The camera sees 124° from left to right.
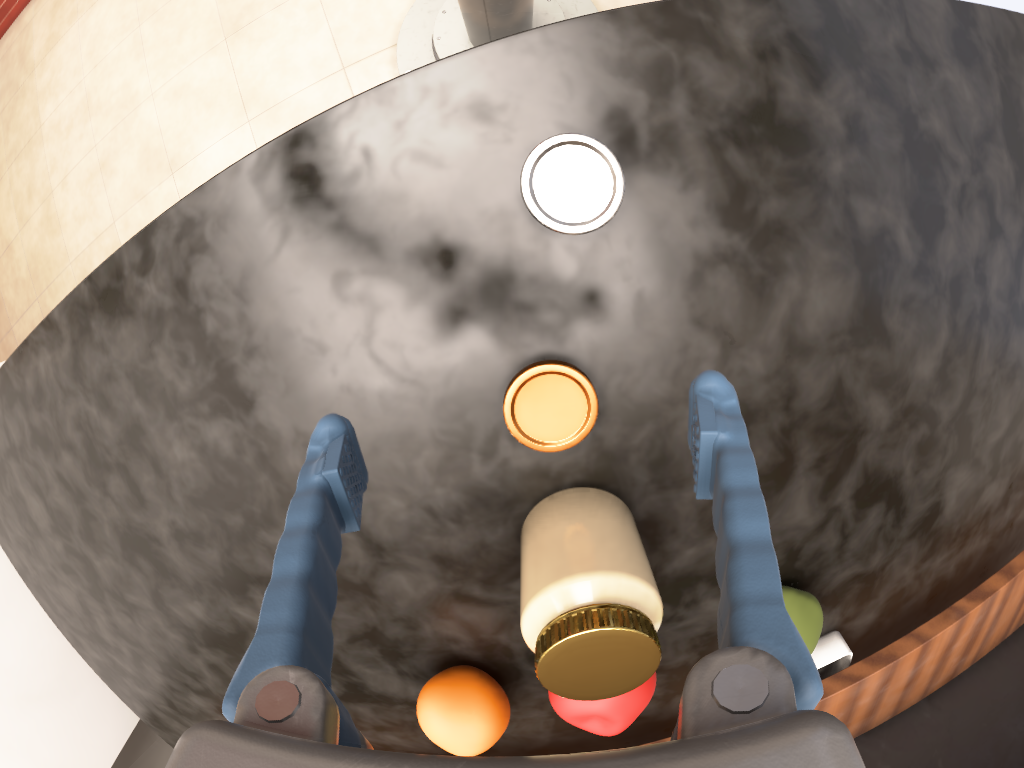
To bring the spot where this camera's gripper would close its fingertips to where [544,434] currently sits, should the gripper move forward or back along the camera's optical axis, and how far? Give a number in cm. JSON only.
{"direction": "forward", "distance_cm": 12.7}

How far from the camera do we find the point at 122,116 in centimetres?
103.1

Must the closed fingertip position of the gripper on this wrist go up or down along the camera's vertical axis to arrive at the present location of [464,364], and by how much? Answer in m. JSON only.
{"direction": "up", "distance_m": 0.030}

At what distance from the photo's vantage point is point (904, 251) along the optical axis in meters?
0.27

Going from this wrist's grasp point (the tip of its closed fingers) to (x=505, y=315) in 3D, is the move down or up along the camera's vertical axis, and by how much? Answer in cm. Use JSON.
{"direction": "up", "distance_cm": 6.0}

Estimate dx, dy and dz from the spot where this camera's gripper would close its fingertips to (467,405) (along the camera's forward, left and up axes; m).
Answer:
(0.137, 0.033, 0.003)

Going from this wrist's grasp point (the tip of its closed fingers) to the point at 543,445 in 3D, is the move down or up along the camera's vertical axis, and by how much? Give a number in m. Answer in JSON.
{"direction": "down", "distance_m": 0.022}

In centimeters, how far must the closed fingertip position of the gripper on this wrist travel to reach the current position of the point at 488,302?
13.4

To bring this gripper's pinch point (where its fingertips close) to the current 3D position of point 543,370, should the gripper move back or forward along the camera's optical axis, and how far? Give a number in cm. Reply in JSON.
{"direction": "forward", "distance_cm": 11.1}

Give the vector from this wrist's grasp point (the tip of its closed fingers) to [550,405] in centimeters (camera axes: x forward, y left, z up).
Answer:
(12.0, -2.1, 0.4)

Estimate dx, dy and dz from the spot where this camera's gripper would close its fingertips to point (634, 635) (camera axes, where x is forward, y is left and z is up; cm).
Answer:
(3.6, -5.9, -11.0)

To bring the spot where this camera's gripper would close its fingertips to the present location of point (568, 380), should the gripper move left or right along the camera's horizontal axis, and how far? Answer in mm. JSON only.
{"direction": "right", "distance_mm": 32}

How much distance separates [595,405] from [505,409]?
56mm

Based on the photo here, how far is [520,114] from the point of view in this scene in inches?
9.93

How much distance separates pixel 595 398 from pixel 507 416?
56 millimetres

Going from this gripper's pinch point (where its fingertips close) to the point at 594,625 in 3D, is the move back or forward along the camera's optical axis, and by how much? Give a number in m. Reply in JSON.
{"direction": "forward", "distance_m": 0.038}

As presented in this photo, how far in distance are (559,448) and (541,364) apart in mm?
58

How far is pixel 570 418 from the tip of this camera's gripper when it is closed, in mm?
127

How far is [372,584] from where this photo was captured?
367 mm

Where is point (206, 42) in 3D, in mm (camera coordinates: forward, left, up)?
(973, 941, 1051)
